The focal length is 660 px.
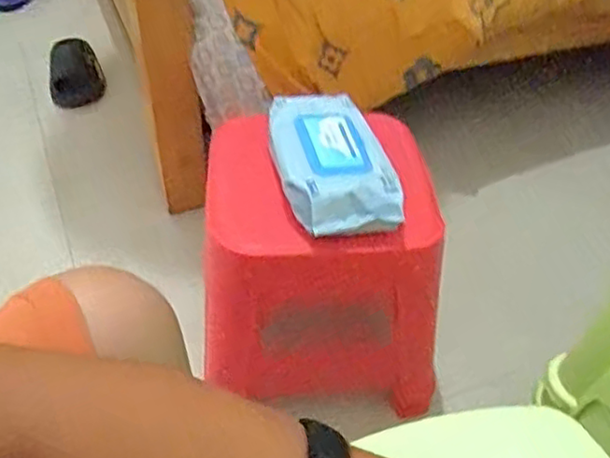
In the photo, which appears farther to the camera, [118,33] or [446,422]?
[118,33]

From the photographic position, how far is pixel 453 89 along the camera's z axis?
128.2cm

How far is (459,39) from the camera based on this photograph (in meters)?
1.067

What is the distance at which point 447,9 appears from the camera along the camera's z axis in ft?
3.380

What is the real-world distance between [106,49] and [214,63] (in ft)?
2.540

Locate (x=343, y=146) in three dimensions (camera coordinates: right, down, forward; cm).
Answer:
(4.0, -8.7, 68.8)

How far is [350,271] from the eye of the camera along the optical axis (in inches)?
26.73

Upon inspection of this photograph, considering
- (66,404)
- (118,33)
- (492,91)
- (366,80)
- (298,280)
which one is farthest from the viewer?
(118,33)

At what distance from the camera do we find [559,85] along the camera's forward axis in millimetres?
1326

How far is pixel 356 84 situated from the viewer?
1062 mm

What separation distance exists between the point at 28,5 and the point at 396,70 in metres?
1.108

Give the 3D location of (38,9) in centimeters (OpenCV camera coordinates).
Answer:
(-66.9, -55.1, 167.9)

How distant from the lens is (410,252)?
26.41 inches

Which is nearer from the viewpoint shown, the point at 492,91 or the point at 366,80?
the point at 366,80

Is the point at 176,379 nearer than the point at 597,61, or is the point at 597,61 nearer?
the point at 176,379

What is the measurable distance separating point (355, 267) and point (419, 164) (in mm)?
160

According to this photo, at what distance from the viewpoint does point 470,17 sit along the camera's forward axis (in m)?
1.039

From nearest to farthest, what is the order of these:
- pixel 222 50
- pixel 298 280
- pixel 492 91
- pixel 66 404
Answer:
pixel 66 404 → pixel 298 280 → pixel 222 50 → pixel 492 91

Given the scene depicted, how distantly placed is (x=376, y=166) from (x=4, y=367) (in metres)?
0.461

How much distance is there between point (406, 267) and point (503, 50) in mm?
670

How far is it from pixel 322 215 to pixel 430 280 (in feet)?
0.487

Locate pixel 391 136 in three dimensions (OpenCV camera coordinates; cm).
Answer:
(10.4, -11.0, 78.1)

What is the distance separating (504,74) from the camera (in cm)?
129.4
